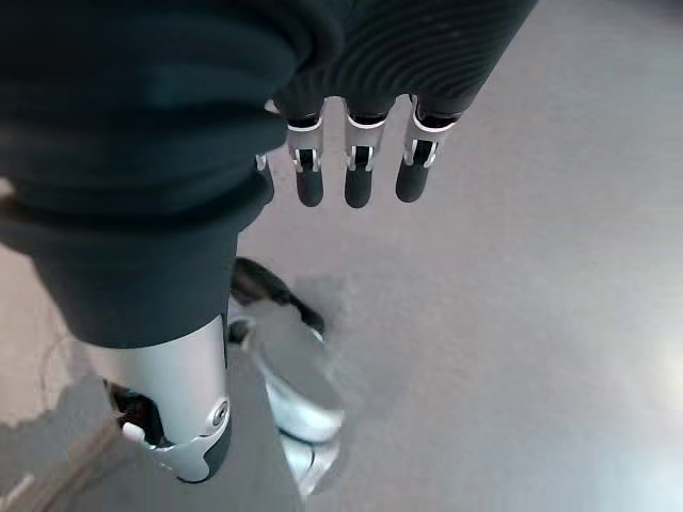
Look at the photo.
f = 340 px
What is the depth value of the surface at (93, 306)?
From the viewpoint of this photo, the surface at (93, 306) is 2.6 in away.

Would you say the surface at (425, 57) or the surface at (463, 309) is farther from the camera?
Comparing the surface at (425, 57) with the surface at (463, 309), the object at greater depth is the surface at (463, 309).

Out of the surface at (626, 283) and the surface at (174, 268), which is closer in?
In the depth comparison of the surface at (626, 283) and the surface at (174, 268), the closer one is the surface at (174, 268).

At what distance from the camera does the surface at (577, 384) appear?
The camera is separated from the surface at (577, 384) by 22.3 in.

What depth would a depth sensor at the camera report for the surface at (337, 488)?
The z-distance from the camera to the surface at (337, 488) is 21.0 in.

